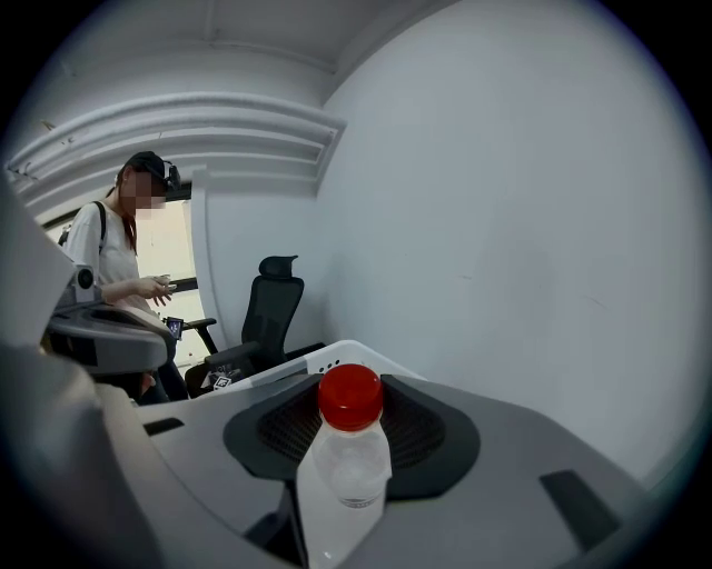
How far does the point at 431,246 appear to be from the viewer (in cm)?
62.7

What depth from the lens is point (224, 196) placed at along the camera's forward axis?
986mm

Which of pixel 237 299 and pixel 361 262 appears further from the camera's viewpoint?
pixel 237 299

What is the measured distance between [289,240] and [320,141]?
0.844m

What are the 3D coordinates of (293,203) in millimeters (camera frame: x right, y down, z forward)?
(-523, -728, 1285)

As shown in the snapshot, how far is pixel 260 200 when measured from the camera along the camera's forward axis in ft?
3.755

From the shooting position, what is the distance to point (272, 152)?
3.503 ft

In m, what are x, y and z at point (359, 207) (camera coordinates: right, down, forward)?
(0.028, -0.483, 0.921)

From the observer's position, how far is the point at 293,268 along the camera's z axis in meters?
1.422

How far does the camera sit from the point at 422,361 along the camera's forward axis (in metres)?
0.744

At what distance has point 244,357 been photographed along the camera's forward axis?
0.570 m

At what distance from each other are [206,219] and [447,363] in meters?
1.737

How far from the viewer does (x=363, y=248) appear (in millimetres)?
963

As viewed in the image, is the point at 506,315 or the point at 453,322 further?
the point at 453,322

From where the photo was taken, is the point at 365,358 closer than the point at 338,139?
Yes

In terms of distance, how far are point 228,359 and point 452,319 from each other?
2.838 ft

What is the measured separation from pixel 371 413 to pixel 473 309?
61.4 centimetres
